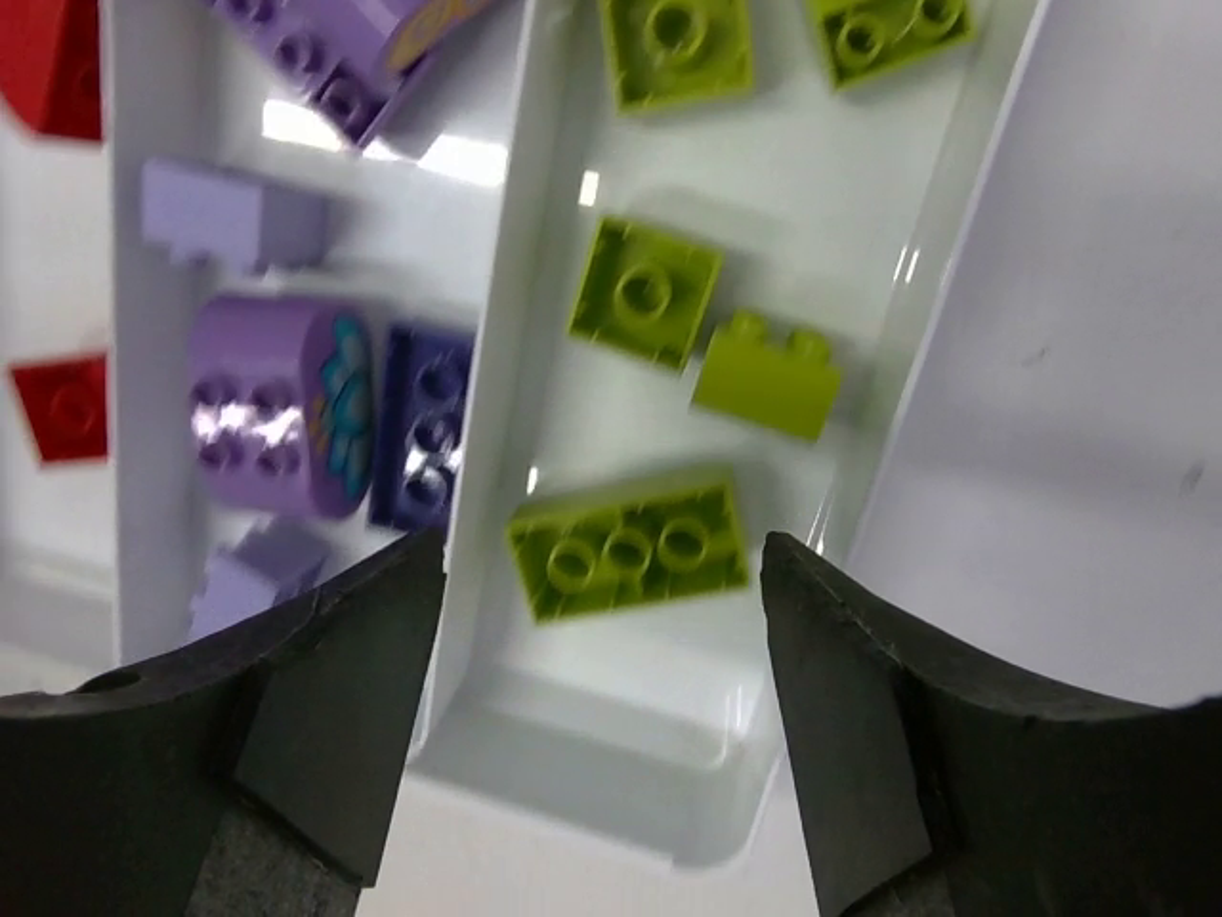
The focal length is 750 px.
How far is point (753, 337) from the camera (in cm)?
17.8
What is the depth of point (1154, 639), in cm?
21.4
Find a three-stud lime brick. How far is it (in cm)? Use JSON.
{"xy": [627, 547], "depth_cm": 20.8}
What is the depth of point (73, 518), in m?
0.255
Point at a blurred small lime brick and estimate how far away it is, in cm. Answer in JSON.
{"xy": [764, 377], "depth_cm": 17.6}
